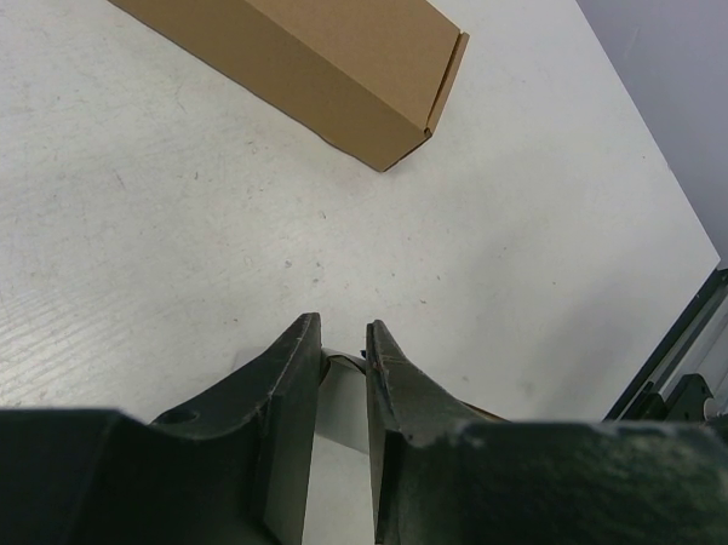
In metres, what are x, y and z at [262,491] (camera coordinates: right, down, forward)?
(-0.014, 0.030, 0.066)

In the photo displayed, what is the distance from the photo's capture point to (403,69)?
261 millimetres

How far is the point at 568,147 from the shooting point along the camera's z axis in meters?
0.412

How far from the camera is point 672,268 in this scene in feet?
1.458

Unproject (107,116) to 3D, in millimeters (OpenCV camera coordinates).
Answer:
(-123, -75, 225)

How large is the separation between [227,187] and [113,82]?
0.073 m

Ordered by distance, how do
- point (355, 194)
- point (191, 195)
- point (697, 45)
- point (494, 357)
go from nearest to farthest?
point (191, 195) → point (355, 194) → point (494, 357) → point (697, 45)

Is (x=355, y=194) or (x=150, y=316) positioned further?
(x=355, y=194)

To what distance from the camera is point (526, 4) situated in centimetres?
43.9

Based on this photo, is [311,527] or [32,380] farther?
[311,527]

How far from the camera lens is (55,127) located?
0.213 meters

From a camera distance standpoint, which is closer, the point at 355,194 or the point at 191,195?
the point at 191,195

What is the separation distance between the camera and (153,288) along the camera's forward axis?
21.6 centimetres

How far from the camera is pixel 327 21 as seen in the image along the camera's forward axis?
241 millimetres

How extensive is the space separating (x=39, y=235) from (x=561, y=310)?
0.326 m

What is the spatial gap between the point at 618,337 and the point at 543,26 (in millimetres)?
291

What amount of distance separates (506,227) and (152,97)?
24.4cm

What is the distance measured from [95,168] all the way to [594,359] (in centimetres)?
34.7

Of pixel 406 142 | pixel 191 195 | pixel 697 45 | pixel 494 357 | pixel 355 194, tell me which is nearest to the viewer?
pixel 191 195

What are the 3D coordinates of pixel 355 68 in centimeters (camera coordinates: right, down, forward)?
(-0.4, -10.4, 24.2)

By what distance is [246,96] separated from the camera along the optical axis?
26.6 centimetres

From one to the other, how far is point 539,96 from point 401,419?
0.407 m

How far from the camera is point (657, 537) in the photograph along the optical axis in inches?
1.14
